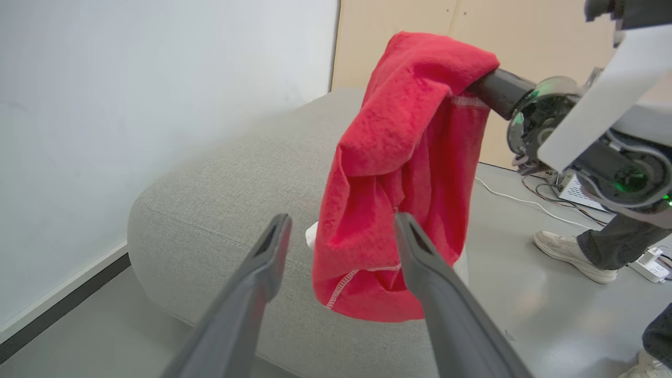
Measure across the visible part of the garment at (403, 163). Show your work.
Physical size ≈ 25.2 cm
Endpoints: (374, 320), (428, 34)
Size in pixels = √((428 - 374)² + (320 - 34)²) = 291 px
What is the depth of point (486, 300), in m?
0.715
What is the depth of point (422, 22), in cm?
116.2
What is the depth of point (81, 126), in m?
0.475
